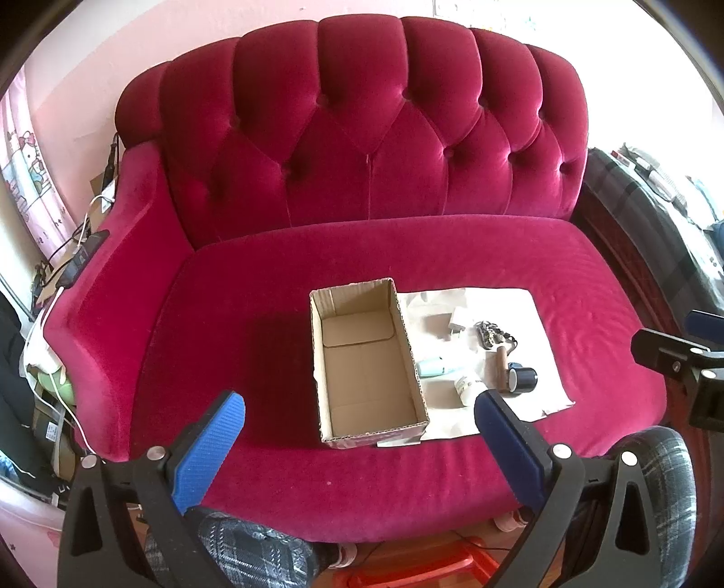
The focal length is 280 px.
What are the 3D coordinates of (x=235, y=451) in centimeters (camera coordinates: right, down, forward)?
(-17.4, 19.3, 32.0)

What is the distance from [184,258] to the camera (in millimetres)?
576

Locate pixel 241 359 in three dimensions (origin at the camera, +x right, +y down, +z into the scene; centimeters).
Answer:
(-18.5, 7.5, 40.1)

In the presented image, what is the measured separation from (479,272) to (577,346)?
242 millimetres

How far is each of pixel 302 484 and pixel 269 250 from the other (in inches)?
17.67

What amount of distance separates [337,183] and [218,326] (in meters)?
0.38

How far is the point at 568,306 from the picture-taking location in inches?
17.34

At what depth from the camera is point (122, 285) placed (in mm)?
368

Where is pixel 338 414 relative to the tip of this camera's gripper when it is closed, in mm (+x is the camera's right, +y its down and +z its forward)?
(-29, 100, 217)

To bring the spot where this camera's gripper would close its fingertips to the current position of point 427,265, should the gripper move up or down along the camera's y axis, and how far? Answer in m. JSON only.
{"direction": "up", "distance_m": 0.121}

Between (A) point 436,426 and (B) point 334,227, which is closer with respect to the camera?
(A) point 436,426

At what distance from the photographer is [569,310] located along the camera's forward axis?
43.7 cm

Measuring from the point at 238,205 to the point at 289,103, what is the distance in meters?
0.26

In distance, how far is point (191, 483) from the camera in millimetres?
62

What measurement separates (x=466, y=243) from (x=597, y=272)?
0.36 m

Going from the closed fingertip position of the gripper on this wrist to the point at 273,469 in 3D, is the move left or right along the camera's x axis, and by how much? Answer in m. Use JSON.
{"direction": "left", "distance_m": 0.114}

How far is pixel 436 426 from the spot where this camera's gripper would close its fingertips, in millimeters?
255

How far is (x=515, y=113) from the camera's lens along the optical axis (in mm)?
454

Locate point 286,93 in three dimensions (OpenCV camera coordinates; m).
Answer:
(-0.151, -0.442, 0.419)

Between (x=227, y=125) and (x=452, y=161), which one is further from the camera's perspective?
(x=452, y=161)

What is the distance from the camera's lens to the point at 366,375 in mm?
381

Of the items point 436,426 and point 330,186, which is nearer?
point 436,426

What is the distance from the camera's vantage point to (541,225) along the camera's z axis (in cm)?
58.7

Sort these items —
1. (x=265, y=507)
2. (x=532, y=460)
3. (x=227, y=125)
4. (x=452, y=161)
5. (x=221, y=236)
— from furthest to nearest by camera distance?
(x=221, y=236)
(x=452, y=161)
(x=227, y=125)
(x=265, y=507)
(x=532, y=460)

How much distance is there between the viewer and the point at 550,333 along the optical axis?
41.0 centimetres

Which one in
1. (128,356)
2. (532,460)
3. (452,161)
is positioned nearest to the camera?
(532,460)

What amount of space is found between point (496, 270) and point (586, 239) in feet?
1.27
